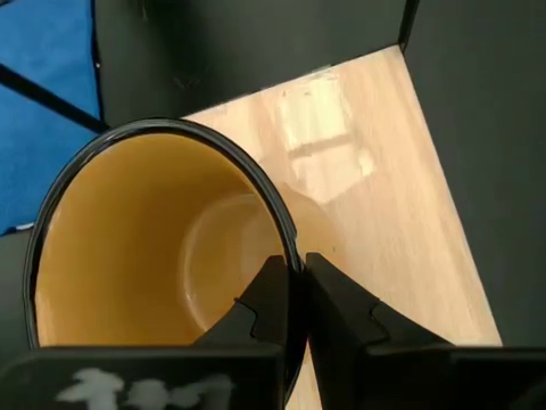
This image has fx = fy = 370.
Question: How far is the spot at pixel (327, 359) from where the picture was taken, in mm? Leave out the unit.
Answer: 77

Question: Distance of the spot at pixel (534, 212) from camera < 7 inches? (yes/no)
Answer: No.

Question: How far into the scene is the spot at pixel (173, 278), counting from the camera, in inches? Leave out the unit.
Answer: 6.9

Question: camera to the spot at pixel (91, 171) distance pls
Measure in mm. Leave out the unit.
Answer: 133

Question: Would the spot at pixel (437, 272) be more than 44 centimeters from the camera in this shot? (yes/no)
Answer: No.

